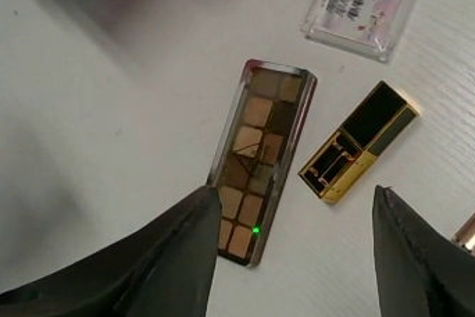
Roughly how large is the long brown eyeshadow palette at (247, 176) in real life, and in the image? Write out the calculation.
Physical size ≈ 13.0 cm
Opposite edges: (222, 257), (283, 66)
Size in the image = sqrt((283 - 222)^2 + (257 - 66)^2) = 201 px
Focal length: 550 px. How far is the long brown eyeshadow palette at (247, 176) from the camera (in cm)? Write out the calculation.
Distance from the camera = focal length * physical size / size in the image = 550 * 13.0 / 201 = 35.6 cm
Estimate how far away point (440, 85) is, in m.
0.319
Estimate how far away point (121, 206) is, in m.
0.404
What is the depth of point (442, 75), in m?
0.320
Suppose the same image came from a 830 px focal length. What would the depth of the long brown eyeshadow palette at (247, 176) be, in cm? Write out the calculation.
Distance from the camera = focal length * physical size / size in the image = 830 * 13.0 / 201 = 53.7 cm
